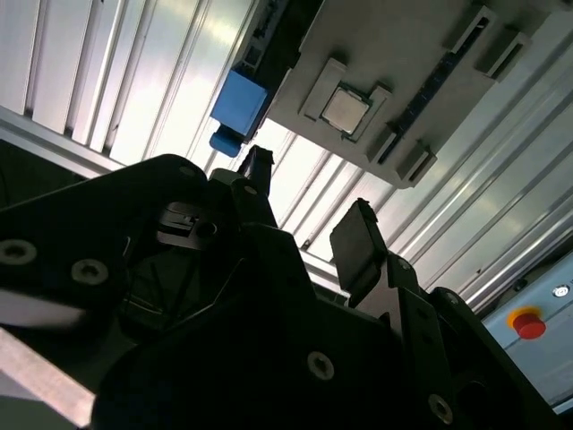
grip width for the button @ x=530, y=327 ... 29 millimetres
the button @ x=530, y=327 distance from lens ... 386 millimetres
